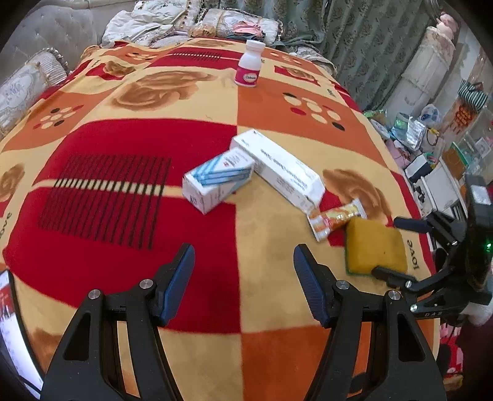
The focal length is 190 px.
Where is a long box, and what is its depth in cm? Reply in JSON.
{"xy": [277, 170], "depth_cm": 20.6}
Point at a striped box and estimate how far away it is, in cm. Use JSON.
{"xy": [215, 180], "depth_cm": 16.5}
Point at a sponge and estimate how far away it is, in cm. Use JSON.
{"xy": [374, 246], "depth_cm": 16.9}
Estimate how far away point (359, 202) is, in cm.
21.3
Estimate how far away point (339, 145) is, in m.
0.308
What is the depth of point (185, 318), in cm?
12.4
